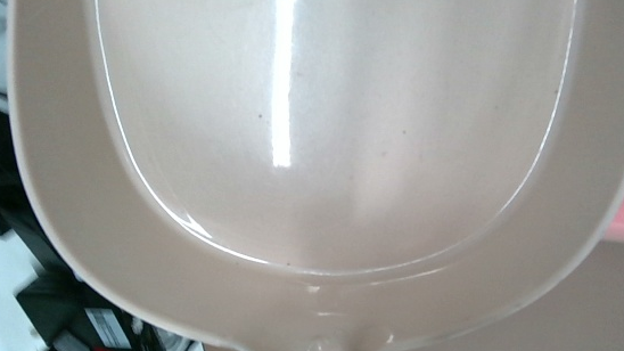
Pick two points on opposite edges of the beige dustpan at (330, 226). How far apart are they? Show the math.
Real span ≈ 19.0 cm
Endpoints: (44, 226), (605, 226)
Span in pixels = 605 - 44 = 561 px
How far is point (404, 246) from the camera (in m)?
0.199
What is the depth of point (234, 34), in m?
0.195
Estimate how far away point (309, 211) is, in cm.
20.4
